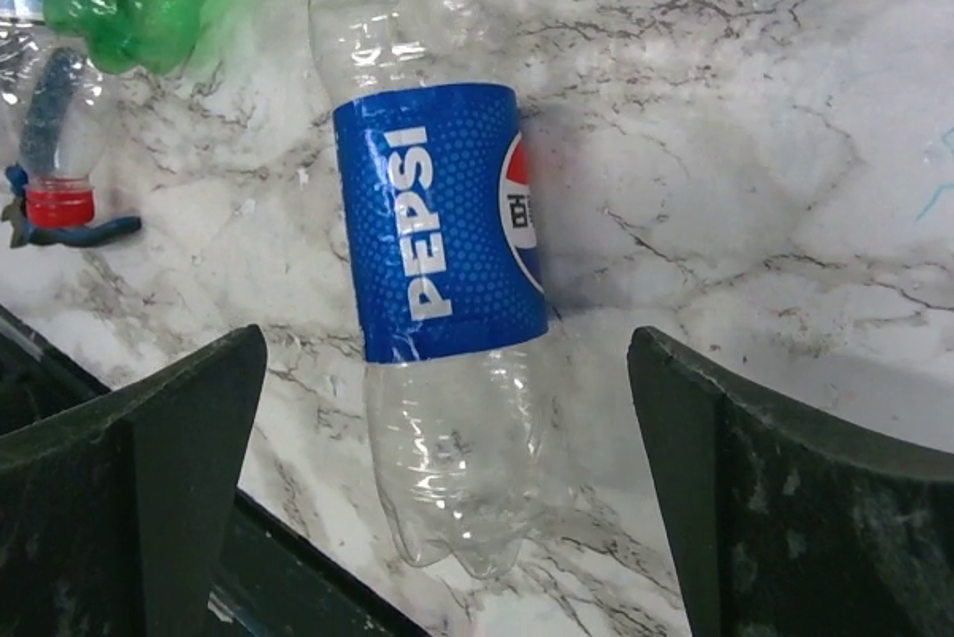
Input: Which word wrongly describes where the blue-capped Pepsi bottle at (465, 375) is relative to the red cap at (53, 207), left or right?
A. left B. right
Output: A
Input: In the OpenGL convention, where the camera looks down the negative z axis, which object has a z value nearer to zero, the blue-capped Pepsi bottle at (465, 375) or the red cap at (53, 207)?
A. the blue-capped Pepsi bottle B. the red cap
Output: A
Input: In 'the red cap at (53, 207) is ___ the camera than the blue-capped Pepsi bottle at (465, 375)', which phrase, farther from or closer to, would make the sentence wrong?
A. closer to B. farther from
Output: A
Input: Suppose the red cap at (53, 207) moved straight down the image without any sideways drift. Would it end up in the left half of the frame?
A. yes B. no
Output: A
